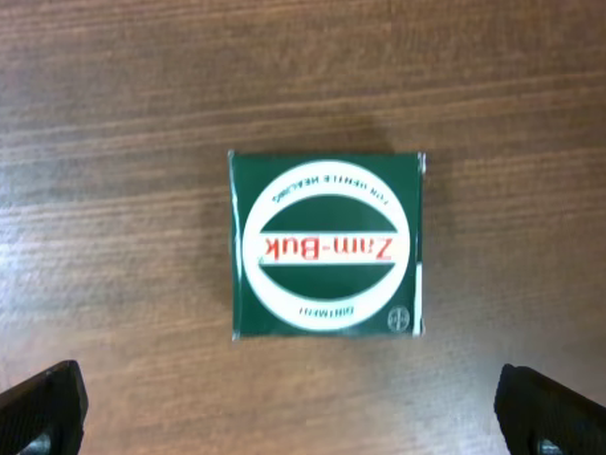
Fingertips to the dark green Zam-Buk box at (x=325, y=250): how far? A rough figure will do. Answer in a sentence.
The gap between the jaw tips and the dark green Zam-Buk box at (x=325, y=250) is about 6 cm.
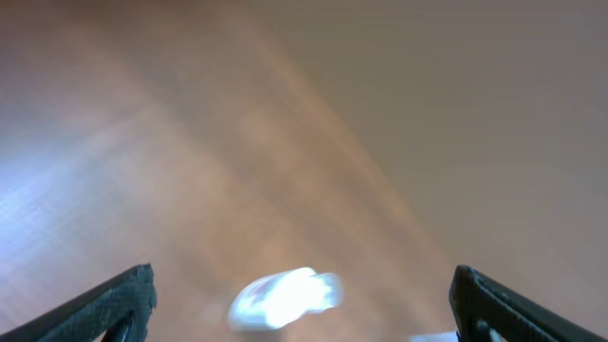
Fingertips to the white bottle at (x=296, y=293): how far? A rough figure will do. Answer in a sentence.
The gap between the jaw tips and the white bottle at (x=296, y=293) is about 21 cm.
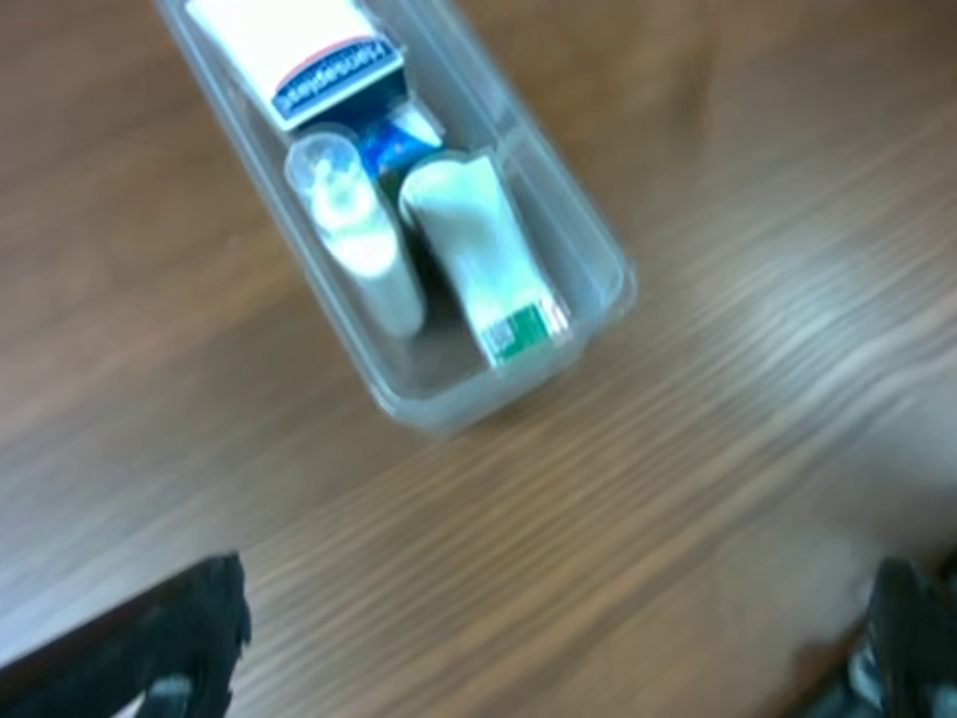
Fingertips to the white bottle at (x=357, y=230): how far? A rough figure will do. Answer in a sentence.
The gap between the jaw tips and the white bottle at (x=357, y=230) is about 23 cm.
